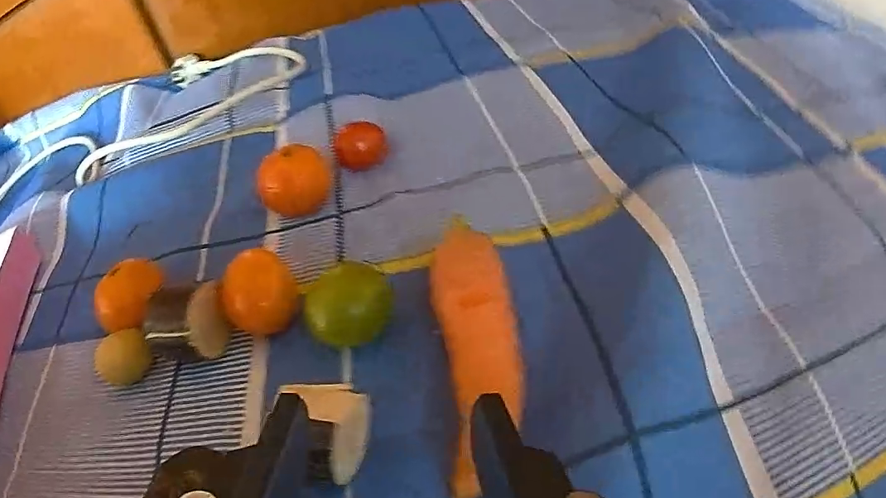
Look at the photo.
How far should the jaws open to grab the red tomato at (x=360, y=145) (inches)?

1.2 inches.

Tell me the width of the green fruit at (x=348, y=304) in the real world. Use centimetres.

3.5 centimetres.

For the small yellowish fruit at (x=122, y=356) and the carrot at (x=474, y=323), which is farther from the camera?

The small yellowish fruit.

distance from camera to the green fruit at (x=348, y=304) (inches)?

7.3 inches.

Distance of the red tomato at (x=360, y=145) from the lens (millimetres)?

270 millimetres.

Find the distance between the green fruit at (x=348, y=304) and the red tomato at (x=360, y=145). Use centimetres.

11.6 centimetres.

